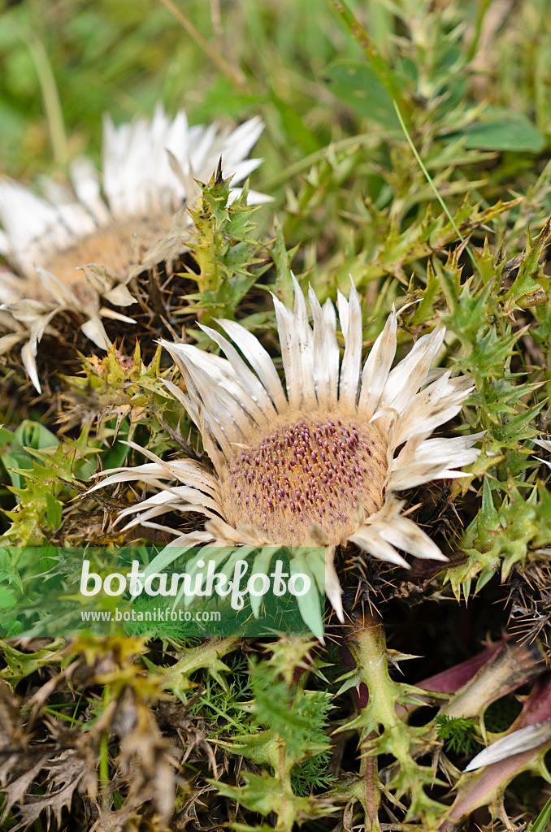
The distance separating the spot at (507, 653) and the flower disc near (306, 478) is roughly 6 cm.
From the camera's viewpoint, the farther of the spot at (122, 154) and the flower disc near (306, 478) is the spot at (122, 154).
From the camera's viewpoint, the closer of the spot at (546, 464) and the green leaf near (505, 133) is the spot at (546, 464).
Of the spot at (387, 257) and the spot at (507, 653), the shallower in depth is the spot at (507, 653).
